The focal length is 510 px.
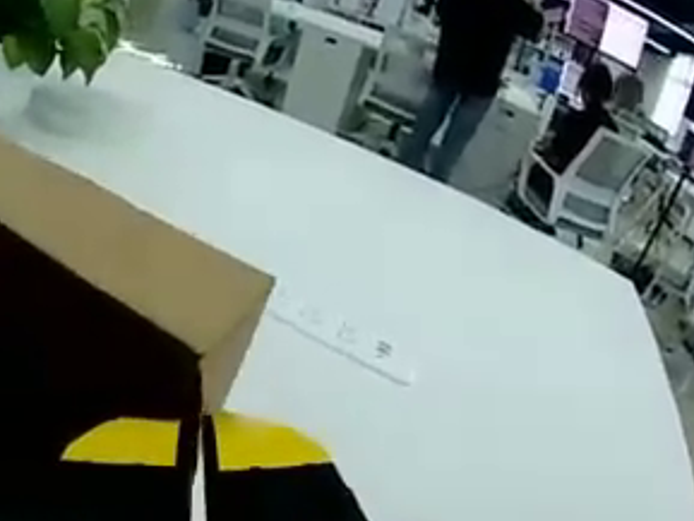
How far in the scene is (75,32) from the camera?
1.916 feet

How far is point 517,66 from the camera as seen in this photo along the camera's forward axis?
522.0 cm

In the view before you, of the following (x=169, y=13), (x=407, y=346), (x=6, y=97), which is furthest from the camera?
(x=169, y=13)

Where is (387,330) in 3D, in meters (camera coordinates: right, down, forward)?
(0.047, 0.076, 0.554)

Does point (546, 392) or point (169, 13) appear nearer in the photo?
point (546, 392)

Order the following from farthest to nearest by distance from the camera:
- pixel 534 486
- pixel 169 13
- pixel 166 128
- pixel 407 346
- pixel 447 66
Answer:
1. pixel 169 13
2. pixel 447 66
3. pixel 166 128
4. pixel 407 346
5. pixel 534 486

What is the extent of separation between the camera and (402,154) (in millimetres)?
2933

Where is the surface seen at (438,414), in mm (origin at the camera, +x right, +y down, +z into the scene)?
(95, 148, 474)

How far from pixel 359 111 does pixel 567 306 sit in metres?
2.66

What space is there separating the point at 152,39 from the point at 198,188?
4360 millimetres

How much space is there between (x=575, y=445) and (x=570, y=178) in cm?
208.8

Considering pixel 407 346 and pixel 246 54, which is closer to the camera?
pixel 407 346

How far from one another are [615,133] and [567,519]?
7.390 ft

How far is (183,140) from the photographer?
2.542 feet

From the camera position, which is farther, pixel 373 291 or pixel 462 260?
pixel 462 260

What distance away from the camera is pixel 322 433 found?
40.5 cm

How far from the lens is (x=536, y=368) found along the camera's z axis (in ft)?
1.95

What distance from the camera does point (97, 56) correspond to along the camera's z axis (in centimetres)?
62.9

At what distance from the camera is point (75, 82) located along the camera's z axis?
831 millimetres

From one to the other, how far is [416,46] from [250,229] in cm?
272.6

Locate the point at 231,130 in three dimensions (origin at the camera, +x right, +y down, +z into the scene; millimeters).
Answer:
(-206, -237, 883)

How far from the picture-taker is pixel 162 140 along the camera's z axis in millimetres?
747

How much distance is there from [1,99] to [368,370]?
2.096 feet
